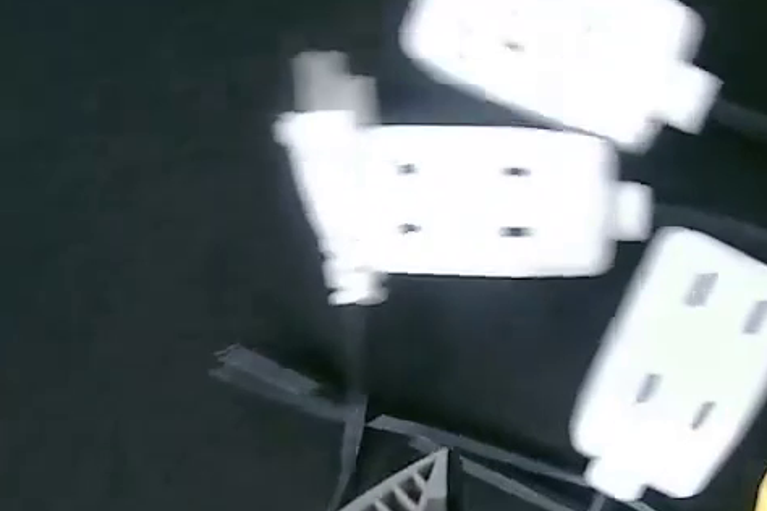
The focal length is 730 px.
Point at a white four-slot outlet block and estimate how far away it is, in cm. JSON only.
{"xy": [693, 358], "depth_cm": 14.3}
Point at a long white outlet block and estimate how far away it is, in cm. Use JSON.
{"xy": [481, 199], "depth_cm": 14.8}
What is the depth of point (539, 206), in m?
0.147
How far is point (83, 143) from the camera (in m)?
0.184
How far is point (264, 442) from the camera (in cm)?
18.1
